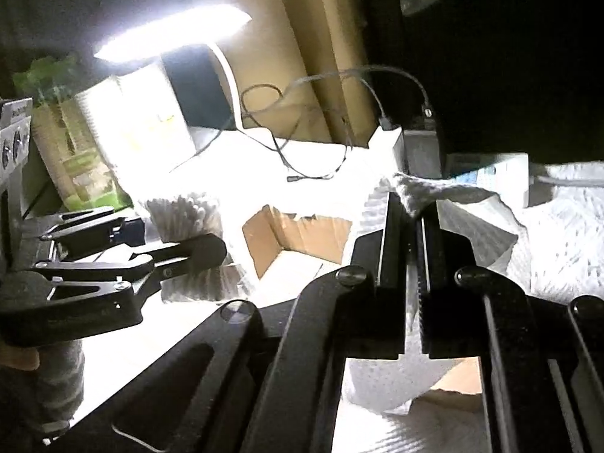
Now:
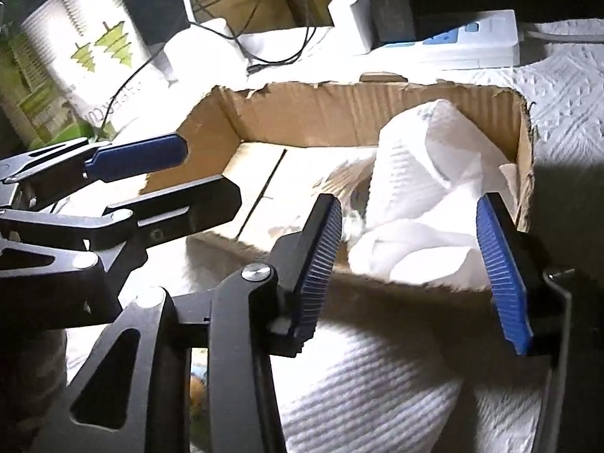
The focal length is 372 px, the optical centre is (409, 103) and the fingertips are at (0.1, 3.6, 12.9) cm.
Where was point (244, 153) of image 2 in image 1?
[283, 258]
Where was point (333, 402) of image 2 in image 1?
out of view
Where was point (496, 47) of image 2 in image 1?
[509, 190]
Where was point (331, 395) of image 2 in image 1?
out of view
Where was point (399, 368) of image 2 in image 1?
[411, 443]
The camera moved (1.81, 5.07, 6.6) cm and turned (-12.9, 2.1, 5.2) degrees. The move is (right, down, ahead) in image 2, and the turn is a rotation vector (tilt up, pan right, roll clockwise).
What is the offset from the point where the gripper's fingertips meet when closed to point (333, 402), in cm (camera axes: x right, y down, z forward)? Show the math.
Same point in image 1: out of view, so can't triangulate
Depth: about 12.2 cm
Right of the camera: about -3.3 cm
Down from the camera: about 13.2 cm
Offset = (right, down, depth) - fingertips = (-3.3, 13.2, 12.2) - (0.1, 3.6, 12.9) = (-3.4, 9.6, -0.7) cm
Between the fingers? no
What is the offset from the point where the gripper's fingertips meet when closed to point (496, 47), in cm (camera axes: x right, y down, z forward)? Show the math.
Same point in image 1: (509, 190)
Lens distortion: too large to triangulate
Depth: about 34.1 cm
Right of the camera: about 8.2 cm
Down from the camera: about -5.3 cm
Offset = (right, down, depth) - fingertips = (8.2, -5.3, 34.1) - (0.1, 3.6, 12.9) = (8.1, -8.9, 21.2) cm
Between the fingers? no
